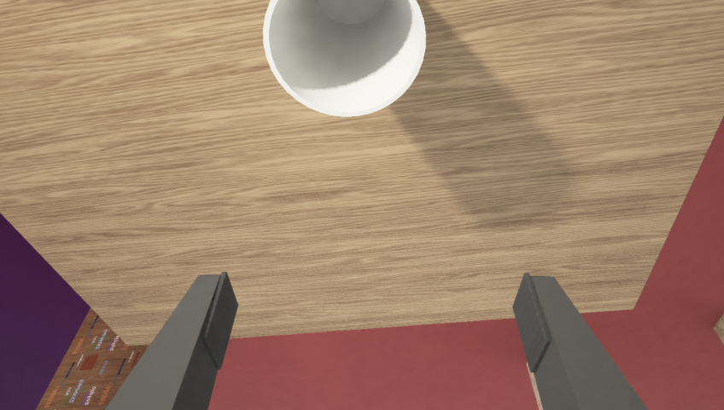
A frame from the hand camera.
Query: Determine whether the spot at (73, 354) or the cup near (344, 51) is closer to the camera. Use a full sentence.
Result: Checking the spot at (73, 354) against the cup near (344, 51), the one with less depth is the cup near (344, 51).
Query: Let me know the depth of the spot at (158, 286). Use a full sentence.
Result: The picture puts the spot at (158, 286) at a depth of 21.8 inches.
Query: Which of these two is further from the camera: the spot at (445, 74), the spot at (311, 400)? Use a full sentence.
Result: Of the spot at (445, 74) and the spot at (311, 400), the one with the larger depth is the spot at (311, 400).
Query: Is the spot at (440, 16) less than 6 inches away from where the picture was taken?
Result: no
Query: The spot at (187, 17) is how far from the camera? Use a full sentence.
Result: The spot at (187, 17) appears at a camera distance of 13.0 inches.
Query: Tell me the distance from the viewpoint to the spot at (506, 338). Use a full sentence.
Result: From the look of it, the spot at (506, 338) is 85.8 inches from the camera.
